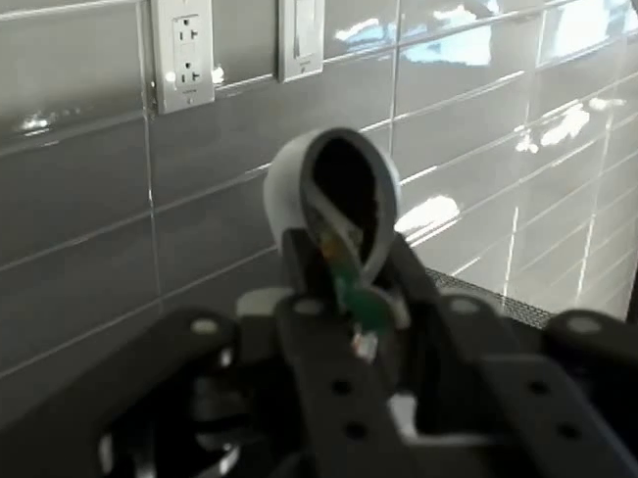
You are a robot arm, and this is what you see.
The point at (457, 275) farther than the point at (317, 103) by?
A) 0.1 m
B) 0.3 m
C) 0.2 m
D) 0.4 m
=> D) 0.4 m
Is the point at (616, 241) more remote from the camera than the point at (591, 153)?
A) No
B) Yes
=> B) Yes
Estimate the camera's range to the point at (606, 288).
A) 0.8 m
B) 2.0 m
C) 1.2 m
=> B) 2.0 m
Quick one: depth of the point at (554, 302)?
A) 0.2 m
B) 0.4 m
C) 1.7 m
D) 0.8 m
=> C) 1.7 m
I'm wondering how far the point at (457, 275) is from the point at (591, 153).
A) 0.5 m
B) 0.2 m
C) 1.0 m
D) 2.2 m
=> A) 0.5 m
